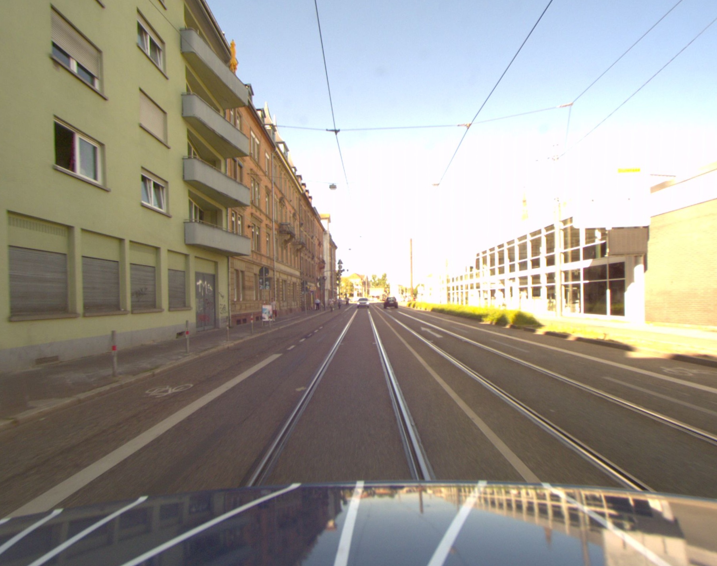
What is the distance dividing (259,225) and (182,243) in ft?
38.2

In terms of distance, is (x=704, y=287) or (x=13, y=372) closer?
(x=13, y=372)

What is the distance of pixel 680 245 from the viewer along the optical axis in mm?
14123

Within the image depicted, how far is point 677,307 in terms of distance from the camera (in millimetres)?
14234

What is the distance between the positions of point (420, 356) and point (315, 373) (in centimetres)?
318

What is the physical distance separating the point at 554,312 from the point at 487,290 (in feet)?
43.4

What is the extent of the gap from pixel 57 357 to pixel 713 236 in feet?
67.9

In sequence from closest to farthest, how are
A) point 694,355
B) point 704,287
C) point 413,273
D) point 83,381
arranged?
point 83,381 → point 694,355 → point 704,287 → point 413,273

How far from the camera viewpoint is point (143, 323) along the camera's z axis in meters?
12.4

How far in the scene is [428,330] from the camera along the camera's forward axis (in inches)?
683

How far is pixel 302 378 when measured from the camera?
24.9 ft

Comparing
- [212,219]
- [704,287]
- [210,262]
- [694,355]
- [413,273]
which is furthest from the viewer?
[413,273]

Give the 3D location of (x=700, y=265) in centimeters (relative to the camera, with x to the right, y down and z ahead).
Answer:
(1257, -61, 1328)

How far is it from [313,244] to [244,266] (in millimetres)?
32980

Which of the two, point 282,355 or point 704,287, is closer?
point 282,355

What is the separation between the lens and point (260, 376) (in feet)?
26.2

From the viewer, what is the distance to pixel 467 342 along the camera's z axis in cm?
1273

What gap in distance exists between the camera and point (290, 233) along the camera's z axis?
3341 centimetres

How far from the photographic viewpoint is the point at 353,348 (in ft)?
39.5

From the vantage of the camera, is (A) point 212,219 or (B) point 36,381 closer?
(B) point 36,381

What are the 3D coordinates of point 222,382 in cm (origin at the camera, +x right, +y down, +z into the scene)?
(-285, 210, 749)

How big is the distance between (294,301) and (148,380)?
31.7 metres

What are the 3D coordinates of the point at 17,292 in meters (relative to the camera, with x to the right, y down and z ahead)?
(-7.76, 0.24, 8.24)
